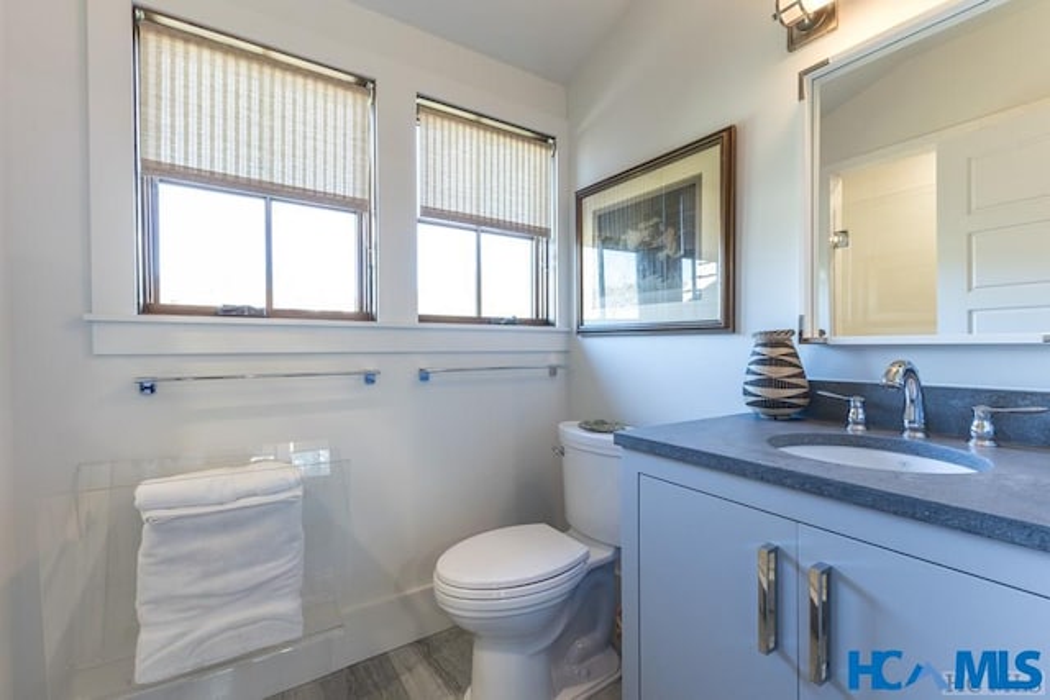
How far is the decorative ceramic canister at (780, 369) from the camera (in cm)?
129.8
